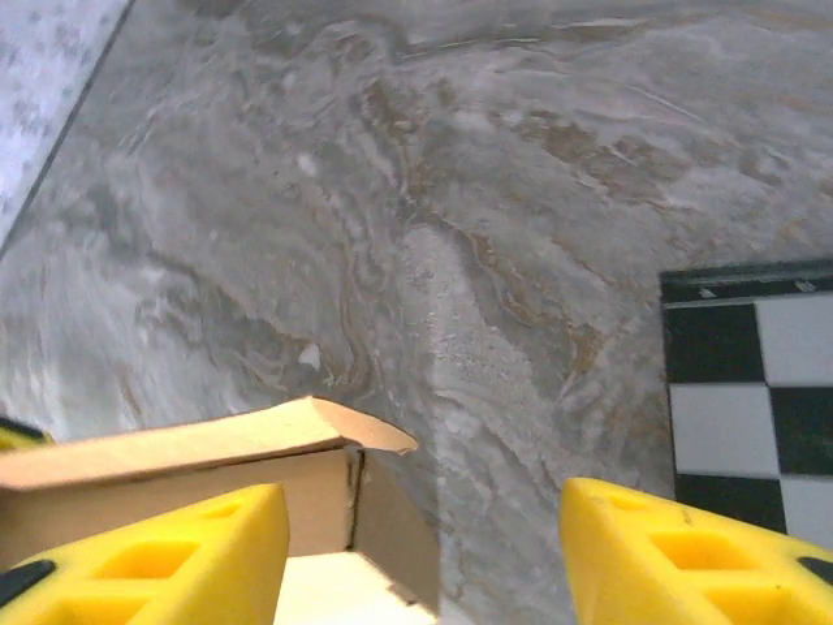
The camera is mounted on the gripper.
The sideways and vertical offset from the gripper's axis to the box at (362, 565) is 2.2 centimetres to the left and 9.4 centimetres down.
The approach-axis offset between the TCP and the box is 6.1 centimetres.
